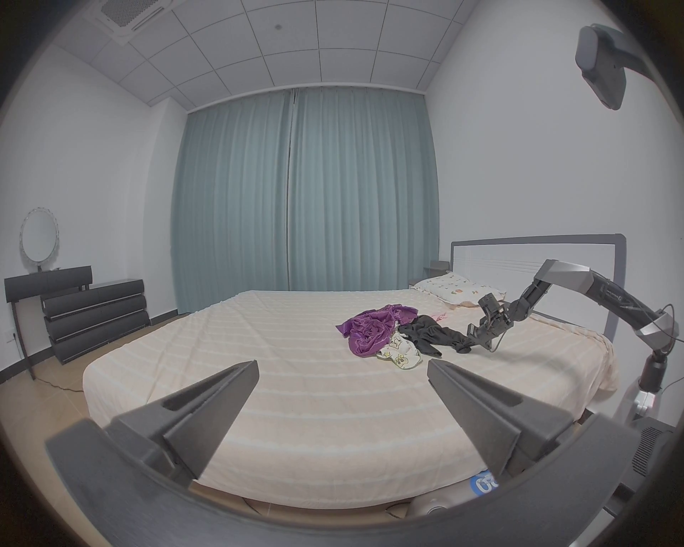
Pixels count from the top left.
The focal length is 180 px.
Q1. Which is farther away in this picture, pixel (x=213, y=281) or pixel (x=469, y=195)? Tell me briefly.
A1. The more distant is pixel (x=213, y=281).

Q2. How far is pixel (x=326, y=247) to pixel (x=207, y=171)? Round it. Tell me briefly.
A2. About 6 feet apart.

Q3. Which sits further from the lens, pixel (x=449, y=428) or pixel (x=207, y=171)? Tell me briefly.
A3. Pixel (x=207, y=171) is the farther one.

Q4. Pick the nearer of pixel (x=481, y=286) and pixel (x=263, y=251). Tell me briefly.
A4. It looks like pixel (x=481, y=286) is nearer.

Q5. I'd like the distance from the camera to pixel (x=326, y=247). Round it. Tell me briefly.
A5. 6 feet.

